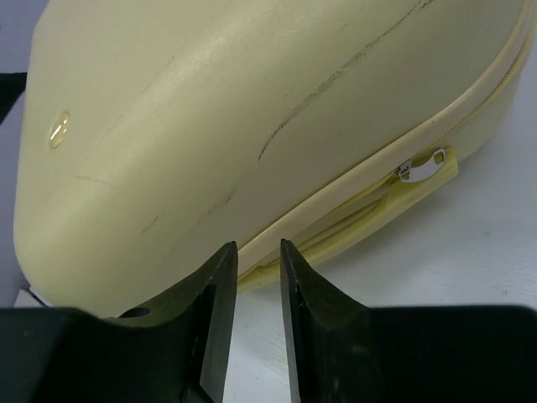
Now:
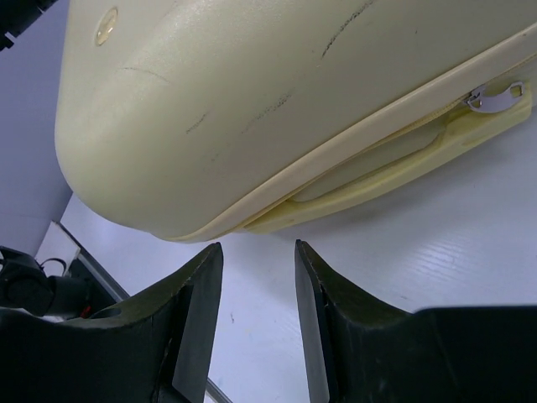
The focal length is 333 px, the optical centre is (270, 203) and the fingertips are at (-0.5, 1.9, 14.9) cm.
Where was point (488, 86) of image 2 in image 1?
[414, 158]
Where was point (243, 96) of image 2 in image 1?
[193, 197]
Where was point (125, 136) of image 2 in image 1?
[82, 240]
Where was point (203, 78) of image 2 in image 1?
[152, 184]
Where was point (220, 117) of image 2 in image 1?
[173, 216]
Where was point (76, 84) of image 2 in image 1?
[31, 185]
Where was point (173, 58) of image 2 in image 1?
[121, 167]
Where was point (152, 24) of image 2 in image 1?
[100, 133]
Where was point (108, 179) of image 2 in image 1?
[70, 279]
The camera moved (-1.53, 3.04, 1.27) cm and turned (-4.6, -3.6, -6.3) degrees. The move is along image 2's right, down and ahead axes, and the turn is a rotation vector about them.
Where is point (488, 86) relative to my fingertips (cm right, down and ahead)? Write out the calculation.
Match in image 1: (414, 158)
Lens distortion: small
With the camera's turn undone = (414, 158) rotated by (4.6, 3.6, 6.3) degrees = (447, 147)
Disparity in y = 147 − 86 = 61 px
Pixels from centre = 147 − 203 = -56 px
Depth = (focal length × move down − pixels from centre × move ahead) ÷ disparity = (333 × 3.04 − (-56) × 1.27) ÷ 61 = (1012.32 − (-71.12)) ÷ 61 = 1083.44 ÷ 61 = 17.8 cm
Right of the camera ≈ 11.9 cm
Down from the camera ≈ -6.4 cm
Offset = (right, down, depth) − fingertips = (11.9, -6.4, 17.8) − (-0.5, 1.9, 14.9) = (12.4, -8.3, 2.9) cm
Between the fingers? no
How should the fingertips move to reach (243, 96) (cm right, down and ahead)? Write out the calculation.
Match in image 1: (193, 197)
Lens distortion: small
With the camera's turn undone = (193, 197) rotated by (4.6, 3.6, 6.3) degrees = (217, 163)
Disparity in y = 163 − 96 = 67 px
Pixels from centre = 163 − 203 = -40 px
Depth = (focal length × move down − pixels from centre × move ahead) ÷ disparity = (333 × 3.04 − (-40) × 1.27) ÷ 67 = (1012.32 − (-50.8)) ÷ 67 = 1063.12 ÷ 67 = 15.9 cm
Right of the camera = (x − centre x) × depth ÷ focal length = (243 − 270) × 15.9 ÷ 333 = -1.3 cm
Down from the camera = (y − centre y) × depth ÷ focal length = (96 − 203) × 15.9 ÷ 333 = -5.1 cm
Offset = (right, down, depth) − fingertips = (-1.3, -5.1, 15.9) − (-0.5, 1.9, 14.9) = (-0.8, -7.0, 1.0) cm
Between the fingers? no
